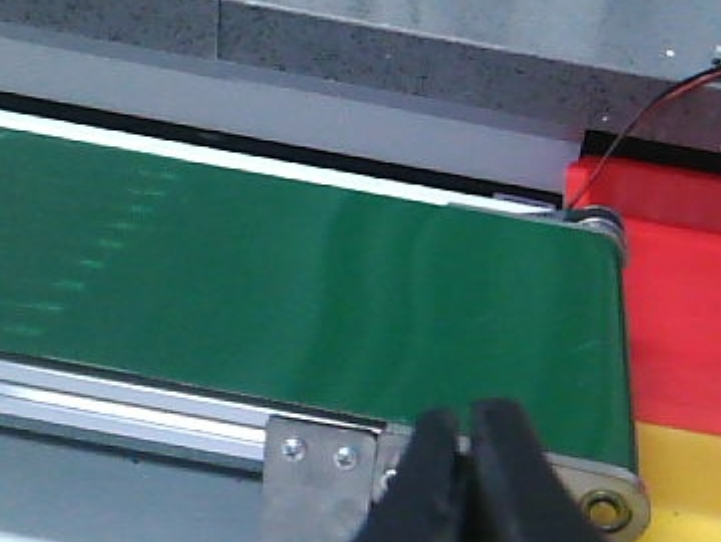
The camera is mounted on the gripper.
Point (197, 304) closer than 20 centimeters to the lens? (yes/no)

No

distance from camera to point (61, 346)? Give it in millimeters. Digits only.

315

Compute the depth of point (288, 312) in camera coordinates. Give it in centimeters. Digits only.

34.2

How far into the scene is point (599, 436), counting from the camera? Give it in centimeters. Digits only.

29.9

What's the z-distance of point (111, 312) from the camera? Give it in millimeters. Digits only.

333

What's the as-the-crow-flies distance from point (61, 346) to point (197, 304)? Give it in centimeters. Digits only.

4.6

